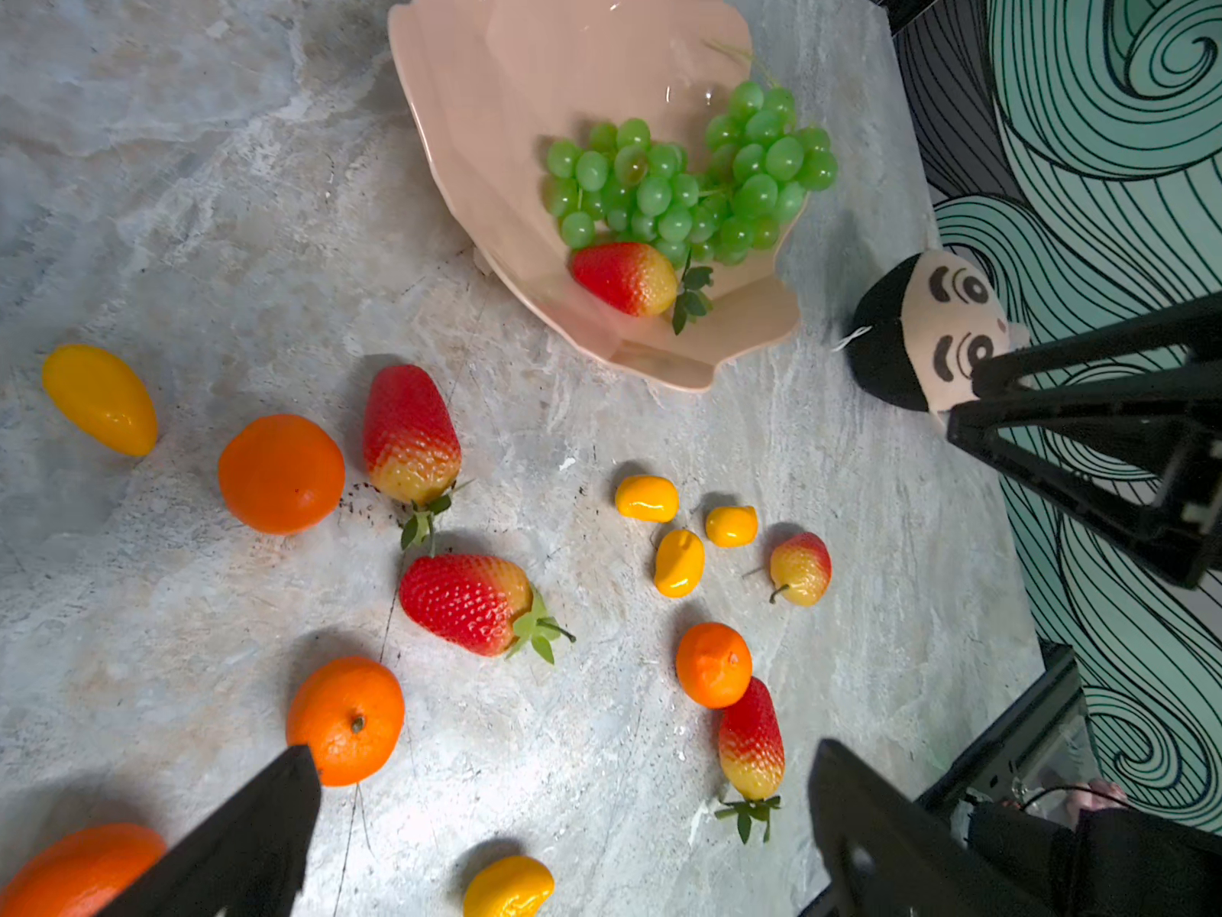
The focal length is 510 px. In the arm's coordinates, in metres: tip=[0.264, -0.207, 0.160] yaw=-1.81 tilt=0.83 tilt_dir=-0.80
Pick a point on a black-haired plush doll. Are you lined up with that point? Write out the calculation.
Black-haired plush doll: at (932, 332)
Where the gripper would land if lowered vertically: (391, 659)
Error right in the image ~ 0.351 m
Error up in the image ~ 0.194 m
Image right, in the arm's axes = (cos(yaw), sin(yaw)) = (cos(-1.81), sin(-1.81)) = (-0.237, -0.972)
Image up, in the arm's axes = (-sin(yaw), cos(yaw)) = (0.972, -0.237)
Move = error right * image right + error up * image up = 0.351 * (-0.237, -0.972) + 0.194 * (0.972, -0.237) = (0.105, -0.387) m
Goal = tip + move = (0.264, -0.207) + (0.105, -0.387) = (0.369, -0.594) m
Length of the move = sqrt(0.105**2 + (-0.387)**2) = 0.401 m
Lined up (within 0.02 m)? 0.401 >= 0.02, so no
